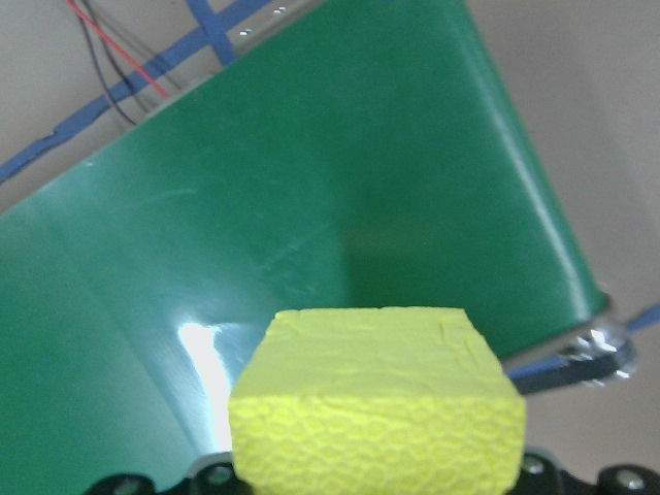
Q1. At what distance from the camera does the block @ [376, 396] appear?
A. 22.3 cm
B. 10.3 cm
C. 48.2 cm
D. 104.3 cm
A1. B

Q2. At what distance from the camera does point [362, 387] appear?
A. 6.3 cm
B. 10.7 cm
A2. B

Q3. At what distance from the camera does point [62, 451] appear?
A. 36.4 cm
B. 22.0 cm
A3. B

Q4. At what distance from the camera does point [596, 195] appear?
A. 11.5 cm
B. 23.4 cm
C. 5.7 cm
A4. B

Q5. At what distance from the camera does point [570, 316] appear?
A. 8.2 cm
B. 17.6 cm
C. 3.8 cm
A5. B

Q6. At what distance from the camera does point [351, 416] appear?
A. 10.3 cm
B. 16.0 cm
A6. A

